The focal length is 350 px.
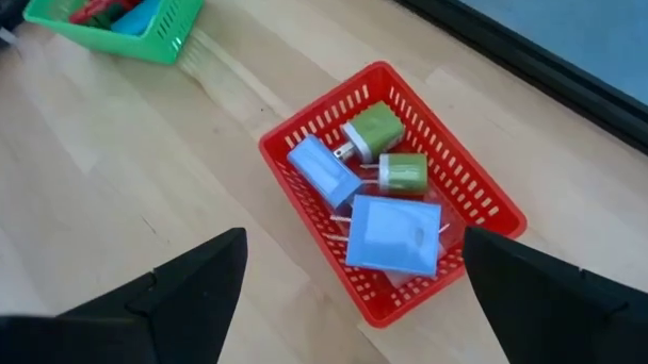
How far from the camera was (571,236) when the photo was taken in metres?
0.25

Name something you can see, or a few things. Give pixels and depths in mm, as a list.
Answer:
- red basket [398, 185]: 252 mm
- green basket [114, 18]: 377 mm

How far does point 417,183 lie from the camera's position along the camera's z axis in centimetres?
25.0

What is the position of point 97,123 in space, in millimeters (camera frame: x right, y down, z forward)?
(-237, -61, 363)

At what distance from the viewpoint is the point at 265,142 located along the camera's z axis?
253mm

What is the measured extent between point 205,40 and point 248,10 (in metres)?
0.06

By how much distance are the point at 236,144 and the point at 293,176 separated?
87 mm

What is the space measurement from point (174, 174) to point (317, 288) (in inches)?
6.80

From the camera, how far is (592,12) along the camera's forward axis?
1.027ft

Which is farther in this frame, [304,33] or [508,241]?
[304,33]

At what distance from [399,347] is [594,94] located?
0.24 m

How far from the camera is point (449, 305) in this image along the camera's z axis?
0.25m

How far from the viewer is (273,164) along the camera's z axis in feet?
0.81

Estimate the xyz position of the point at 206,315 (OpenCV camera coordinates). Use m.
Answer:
(-0.027, 0.031, 0.079)

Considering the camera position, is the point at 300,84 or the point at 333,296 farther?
the point at 300,84

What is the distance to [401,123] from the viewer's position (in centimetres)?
26.3

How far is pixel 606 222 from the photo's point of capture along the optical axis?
0.807ft
